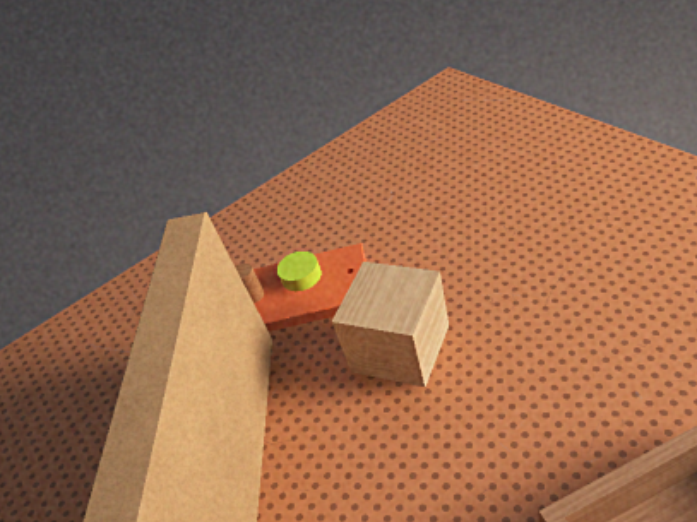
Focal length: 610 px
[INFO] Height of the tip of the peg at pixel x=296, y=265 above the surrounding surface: 1.1 centimetres
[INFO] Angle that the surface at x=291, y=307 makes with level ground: 1 deg
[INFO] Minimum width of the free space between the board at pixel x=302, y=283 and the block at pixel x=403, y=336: 0.8 centimetres
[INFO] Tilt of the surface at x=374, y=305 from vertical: 90 deg
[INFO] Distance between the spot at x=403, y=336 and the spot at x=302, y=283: 11.8 centimetres
